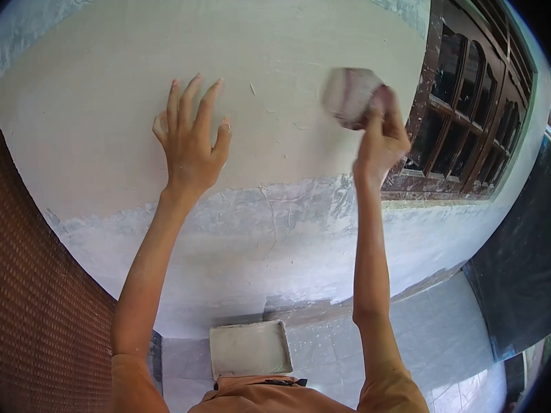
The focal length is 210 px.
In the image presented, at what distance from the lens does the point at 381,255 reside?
291mm

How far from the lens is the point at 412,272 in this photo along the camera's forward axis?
3.394ft

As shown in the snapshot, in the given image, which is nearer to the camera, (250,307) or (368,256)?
(368,256)

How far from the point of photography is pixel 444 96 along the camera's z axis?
36.1 centimetres

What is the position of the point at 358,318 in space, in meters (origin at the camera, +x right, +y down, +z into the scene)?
(0.152, 0.198, 0.320)

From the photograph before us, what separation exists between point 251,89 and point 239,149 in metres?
0.107

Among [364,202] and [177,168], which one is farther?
[364,202]

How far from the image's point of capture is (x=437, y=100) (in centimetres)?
35.7

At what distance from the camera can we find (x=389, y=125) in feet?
0.808

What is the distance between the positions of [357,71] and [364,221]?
22.2cm

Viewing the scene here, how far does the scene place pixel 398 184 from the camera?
1.704 feet

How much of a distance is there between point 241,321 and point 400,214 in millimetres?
887

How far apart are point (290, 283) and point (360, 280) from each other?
468 millimetres

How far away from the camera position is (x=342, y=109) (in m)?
0.289

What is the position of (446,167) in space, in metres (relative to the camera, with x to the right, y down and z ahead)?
(0.573, -0.133, 0.524)

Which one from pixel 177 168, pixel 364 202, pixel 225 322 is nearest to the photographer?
pixel 177 168

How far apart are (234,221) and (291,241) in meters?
0.169

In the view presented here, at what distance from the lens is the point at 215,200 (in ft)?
1.352

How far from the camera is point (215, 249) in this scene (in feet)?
1.716

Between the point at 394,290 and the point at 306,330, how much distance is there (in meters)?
0.683

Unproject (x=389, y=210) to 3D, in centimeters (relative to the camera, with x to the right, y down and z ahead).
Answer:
(32.2, 0.9, 53.6)

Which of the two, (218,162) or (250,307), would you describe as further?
(250,307)

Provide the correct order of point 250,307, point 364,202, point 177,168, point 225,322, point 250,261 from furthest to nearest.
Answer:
point 225,322
point 250,307
point 250,261
point 364,202
point 177,168
